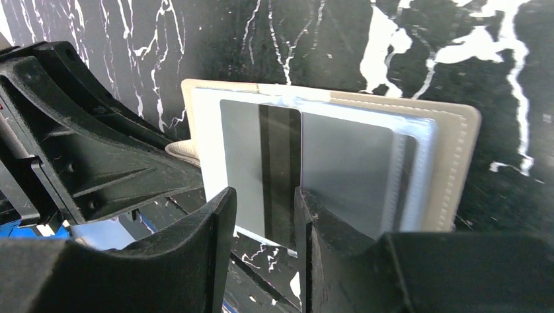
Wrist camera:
range to point (x=451, y=14)	9.7 centimetres
distance camera to point (x=153, y=133)	19.6 centimetres
relative depth point (x=129, y=16) wrt point (x=28, y=172)	6.4 centimetres
lens-to-point (x=174, y=180) distance	19.3 centimetres
